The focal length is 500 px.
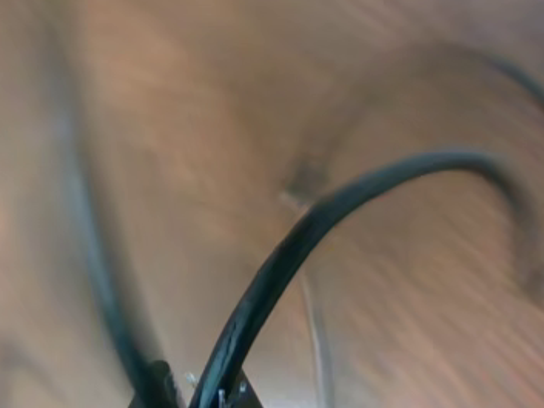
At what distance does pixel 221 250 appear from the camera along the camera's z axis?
1.220 ft

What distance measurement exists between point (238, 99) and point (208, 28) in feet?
0.29

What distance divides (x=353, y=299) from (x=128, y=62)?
0.32 meters

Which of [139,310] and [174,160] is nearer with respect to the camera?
[139,310]

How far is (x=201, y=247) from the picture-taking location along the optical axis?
1.242 ft

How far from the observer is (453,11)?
38.2 centimetres

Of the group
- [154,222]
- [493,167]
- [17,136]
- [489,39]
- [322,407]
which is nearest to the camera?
[322,407]

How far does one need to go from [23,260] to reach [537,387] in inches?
15.77

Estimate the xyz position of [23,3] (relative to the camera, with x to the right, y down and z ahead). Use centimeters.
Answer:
(-30.6, -25.0, 58.6)

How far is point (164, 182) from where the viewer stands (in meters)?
0.41

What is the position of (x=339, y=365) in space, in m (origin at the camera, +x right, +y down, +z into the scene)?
(0.041, 0.100, 0.316)

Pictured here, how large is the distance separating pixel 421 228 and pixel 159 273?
19.0 cm

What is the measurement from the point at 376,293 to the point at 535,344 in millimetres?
85

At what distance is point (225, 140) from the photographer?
407mm

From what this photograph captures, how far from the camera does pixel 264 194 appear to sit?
377mm

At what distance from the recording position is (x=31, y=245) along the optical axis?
43.8 cm

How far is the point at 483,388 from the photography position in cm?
29.0

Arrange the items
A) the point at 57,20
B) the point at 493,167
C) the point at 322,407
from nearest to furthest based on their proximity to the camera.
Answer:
the point at 322,407, the point at 493,167, the point at 57,20

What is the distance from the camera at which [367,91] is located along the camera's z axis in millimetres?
381

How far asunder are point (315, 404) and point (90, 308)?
0.645 ft

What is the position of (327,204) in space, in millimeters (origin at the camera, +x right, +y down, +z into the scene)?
(36, 0, 357)

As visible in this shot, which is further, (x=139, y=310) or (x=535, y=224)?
(x=139, y=310)

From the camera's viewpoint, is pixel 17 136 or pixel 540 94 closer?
pixel 540 94
